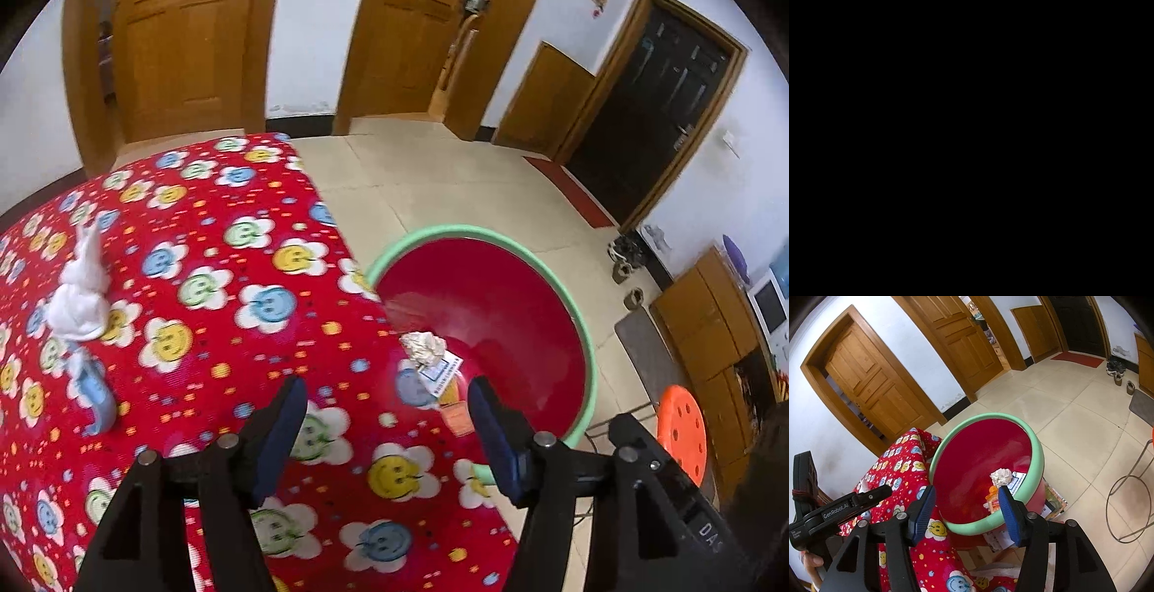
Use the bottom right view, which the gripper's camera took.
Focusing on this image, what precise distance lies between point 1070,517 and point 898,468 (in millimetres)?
698

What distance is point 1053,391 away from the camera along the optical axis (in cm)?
104.1

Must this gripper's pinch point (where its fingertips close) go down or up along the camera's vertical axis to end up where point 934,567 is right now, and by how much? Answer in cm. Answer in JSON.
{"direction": "down", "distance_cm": 10.6}

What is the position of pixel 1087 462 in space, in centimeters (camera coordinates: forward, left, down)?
(55.2, -63.9, 6.0)

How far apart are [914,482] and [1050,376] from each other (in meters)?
1.675

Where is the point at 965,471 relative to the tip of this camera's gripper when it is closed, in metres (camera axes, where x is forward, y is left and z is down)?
(0.262, 0.008, 0.018)

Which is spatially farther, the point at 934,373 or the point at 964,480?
the point at 934,373

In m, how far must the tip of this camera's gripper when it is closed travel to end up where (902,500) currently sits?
0.179

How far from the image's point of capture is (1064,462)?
0.640 meters

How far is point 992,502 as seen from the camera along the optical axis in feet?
1.231

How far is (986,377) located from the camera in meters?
1.830

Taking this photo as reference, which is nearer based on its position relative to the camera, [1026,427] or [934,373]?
[1026,427]

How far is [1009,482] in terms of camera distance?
0.406 metres

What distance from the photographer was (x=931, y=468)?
1.039 feet

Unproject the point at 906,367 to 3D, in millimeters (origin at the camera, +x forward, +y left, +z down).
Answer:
(1142, 629, -862)

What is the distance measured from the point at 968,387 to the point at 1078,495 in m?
1.502

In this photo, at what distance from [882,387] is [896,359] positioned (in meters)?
0.471

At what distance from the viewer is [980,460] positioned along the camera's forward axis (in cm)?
39.7

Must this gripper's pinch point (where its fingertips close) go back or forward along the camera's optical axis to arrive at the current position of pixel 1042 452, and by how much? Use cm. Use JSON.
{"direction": "forward", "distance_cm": 5.9}

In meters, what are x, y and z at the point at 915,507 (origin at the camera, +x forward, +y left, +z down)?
(0.087, 0.037, 0.038)

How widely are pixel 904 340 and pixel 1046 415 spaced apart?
58.78 inches

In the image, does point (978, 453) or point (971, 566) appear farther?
point (971, 566)

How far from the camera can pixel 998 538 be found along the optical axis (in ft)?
1.154

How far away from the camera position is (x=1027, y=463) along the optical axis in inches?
15.14

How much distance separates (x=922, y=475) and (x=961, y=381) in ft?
4.780

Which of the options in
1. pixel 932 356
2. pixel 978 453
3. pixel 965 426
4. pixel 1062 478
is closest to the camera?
pixel 965 426

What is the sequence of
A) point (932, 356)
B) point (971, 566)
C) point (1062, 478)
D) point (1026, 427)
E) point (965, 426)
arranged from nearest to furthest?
1. point (1026, 427)
2. point (965, 426)
3. point (971, 566)
4. point (1062, 478)
5. point (932, 356)
